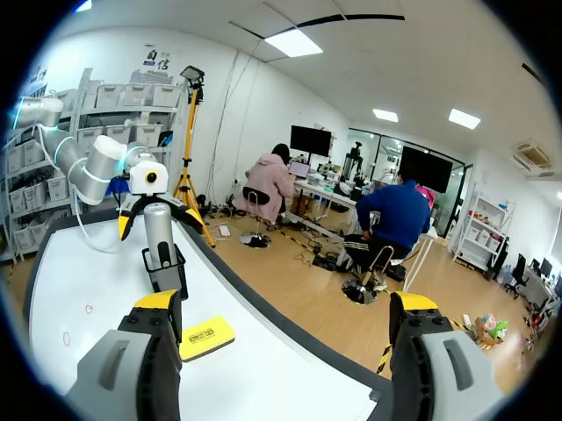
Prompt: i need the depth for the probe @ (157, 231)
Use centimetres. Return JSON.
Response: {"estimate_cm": 25.1}

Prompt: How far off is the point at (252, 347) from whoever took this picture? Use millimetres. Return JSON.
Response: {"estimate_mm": 256}

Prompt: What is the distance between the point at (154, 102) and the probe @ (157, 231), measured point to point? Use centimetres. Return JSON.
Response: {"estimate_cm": 191.1}

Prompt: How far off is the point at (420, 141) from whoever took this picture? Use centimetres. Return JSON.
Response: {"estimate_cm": 408.6}

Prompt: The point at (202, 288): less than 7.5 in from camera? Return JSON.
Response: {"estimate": false}

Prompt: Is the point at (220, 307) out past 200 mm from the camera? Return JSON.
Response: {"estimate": true}

